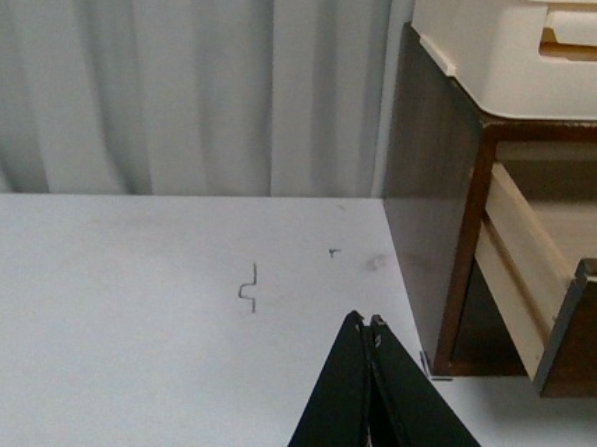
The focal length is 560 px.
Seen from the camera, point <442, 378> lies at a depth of 42 centimeters.
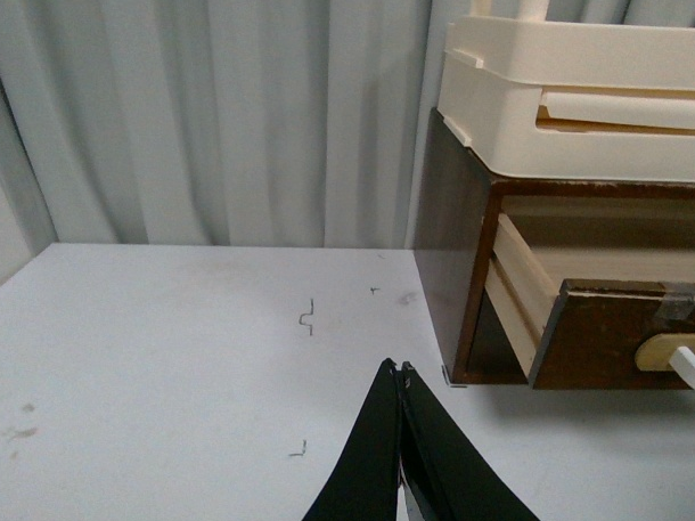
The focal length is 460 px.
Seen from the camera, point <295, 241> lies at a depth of 68 centimeters.
